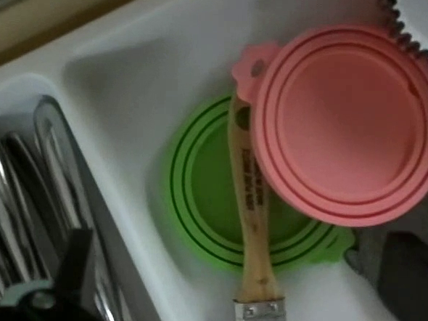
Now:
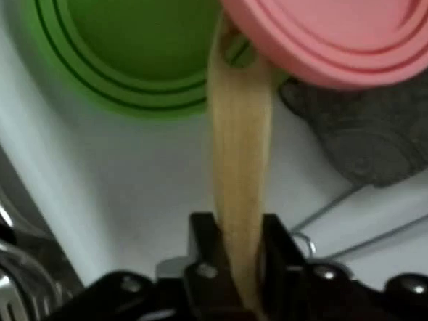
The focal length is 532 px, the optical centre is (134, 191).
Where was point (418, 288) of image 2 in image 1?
on the gripper
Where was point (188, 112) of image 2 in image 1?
[280, 268]
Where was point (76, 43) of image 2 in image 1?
[196, 220]
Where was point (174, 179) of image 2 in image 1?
[266, 319]
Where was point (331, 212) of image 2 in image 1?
out of view
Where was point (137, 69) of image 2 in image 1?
[239, 238]
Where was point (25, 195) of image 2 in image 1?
out of view
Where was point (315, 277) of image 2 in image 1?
on the gripper
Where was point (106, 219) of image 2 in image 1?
out of view
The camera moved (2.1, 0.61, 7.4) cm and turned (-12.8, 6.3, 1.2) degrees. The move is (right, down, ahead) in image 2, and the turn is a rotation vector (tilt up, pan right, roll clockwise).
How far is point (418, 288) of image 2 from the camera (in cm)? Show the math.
Match in image 1: it moves with the camera, so can't triangulate
Depth ~ 11.8 cm
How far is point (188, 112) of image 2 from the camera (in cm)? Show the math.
Match in image 1: (280, 268)
Lens distortion: small
With the camera's turn undone = (280, 268) rotated by (12.8, -6.3, -1.2) degrees = (218, 146)
Disparity in y = 146 - 112 = 34 px
Pixels from centre = 146 - 191 = -45 px
Depth = (focal length * move down - pixels from centre * move ahead) / disparity = (532 * 0.61 - (-45) * 7.4) / 34 = (324.52 - (-333)) / 34 = 657.52 / 34 = 19.3 cm
